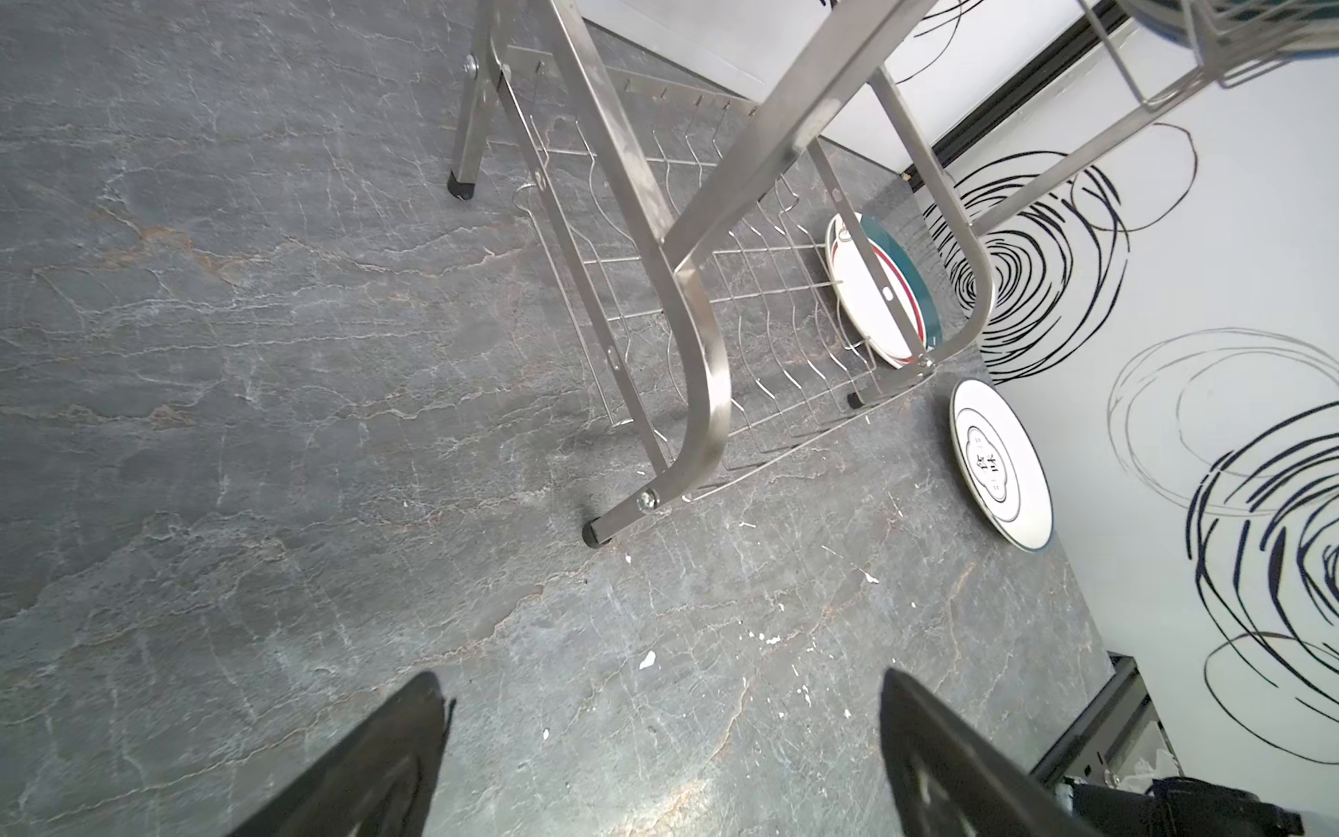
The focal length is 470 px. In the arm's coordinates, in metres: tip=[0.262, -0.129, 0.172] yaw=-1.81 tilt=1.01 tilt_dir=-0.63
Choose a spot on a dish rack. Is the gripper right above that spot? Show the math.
Dish rack: pixel (681, 245)
Going straight down, the gripper lands at: (479, 678)
Offset right in the picture ~ 0.013 m
Offset up in the picture ~ 0.125 m
Picture right, in the arm's axes = (cos(yaw), sin(yaw)) = (cos(-1.81), sin(-1.81)) = (-0.237, -0.972)
Picture up, in the arm's axes = (-sin(yaw), cos(yaw)) = (0.972, -0.237)
Move = offset right * picture right + offset up * picture up = 0.013 * (-0.237, -0.972) + 0.125 * (0.972, -0.237) = (0.118, -0.042) m
New position = tip + move = (0.262, -0.129) + (0.118, -0.042) = (0.380, -0.171) m
Length of the move = sqrt(0.118**2 + (-0.042)**2) = 0.125 m
Lined up (within 0.02 m)? 0.125 >= 0.02, so no
